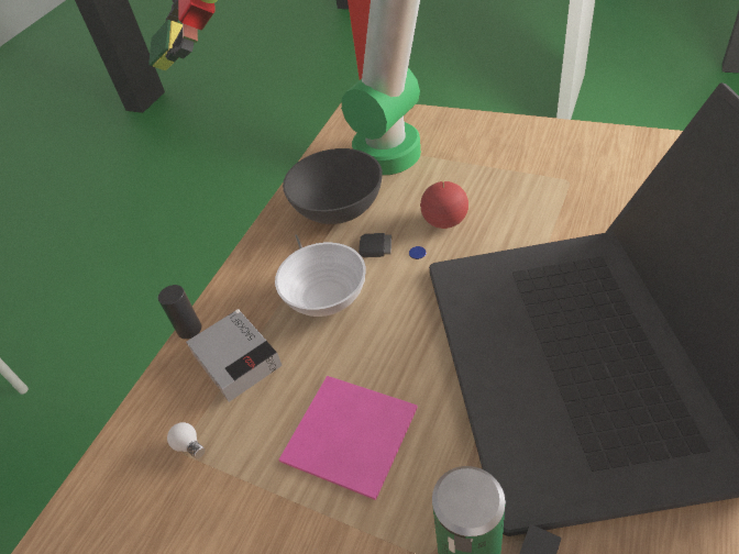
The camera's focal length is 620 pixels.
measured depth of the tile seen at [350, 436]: 642 mm
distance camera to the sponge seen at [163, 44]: 1088 mm
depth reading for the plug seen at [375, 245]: 827 mm
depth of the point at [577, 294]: 725 mm
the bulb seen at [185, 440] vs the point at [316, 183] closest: The bulb seen at [185, 440]
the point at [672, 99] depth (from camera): 2606 mm
